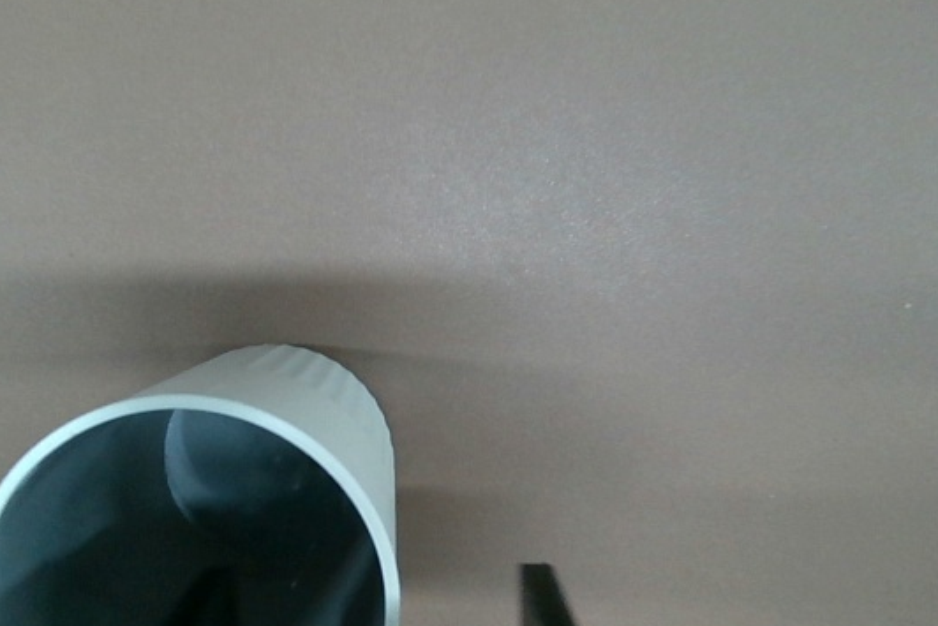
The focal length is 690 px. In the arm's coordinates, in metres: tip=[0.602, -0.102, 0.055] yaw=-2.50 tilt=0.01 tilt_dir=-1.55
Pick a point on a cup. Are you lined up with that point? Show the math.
Cup: at (297, 404)
Spot straight below the gripper: (377, 593)
Offset right in the image ≈ -0.017 m
Offset up in the image ≈ 0.047 m
Image right, in the arm's axes = (cos(yaw), sin(yaw)) = (cos(-2.50), sin(-2.50)) = (-0.801, -0.598)
Image up, in the arm's axes = (-sin(yaw), cos(yaw)) = (0.598, -0.801)
Move = offset right × image right + offset up × image up = -0.017 × (-0.801, -0.598) + 0.047 × (0.598, -0.801) = (0.042, -0.027) m
Goal = tip + move = (0.602, -0.102) + (0.042, -0.027) = (0.644, -0.129) m
Distance to move = √(0.042² + (-0.027)²) = 0.050 m
Lined up (within 0.02 m)? 0.050 ≥ 0.02, so no
